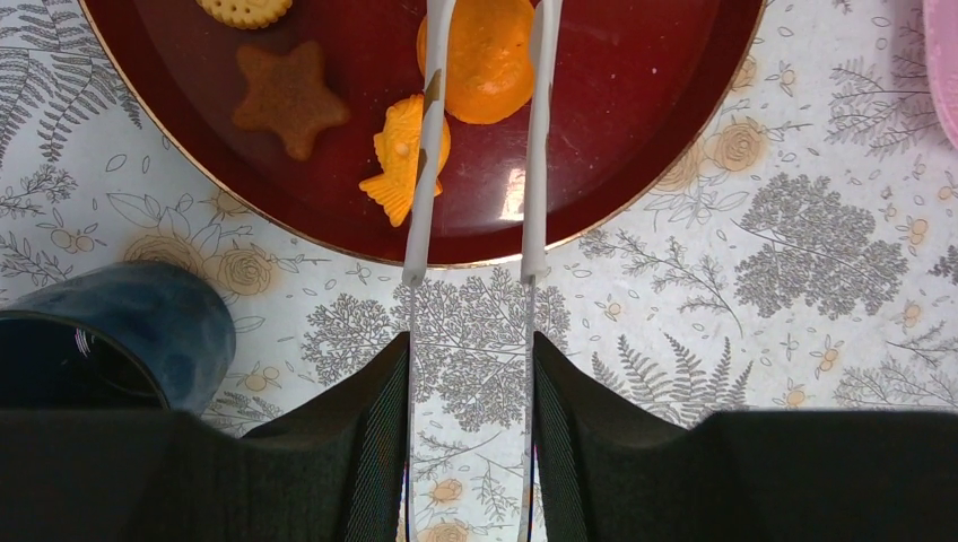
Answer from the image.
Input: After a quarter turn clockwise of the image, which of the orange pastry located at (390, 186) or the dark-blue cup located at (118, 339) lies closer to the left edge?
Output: the dark-blue cup
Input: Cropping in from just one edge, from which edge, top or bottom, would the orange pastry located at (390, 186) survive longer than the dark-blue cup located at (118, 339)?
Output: bottom
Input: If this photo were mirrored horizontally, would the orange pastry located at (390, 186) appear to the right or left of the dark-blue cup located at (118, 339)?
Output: left
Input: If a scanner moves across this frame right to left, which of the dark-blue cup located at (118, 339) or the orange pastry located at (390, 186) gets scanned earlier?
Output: the orange pastry
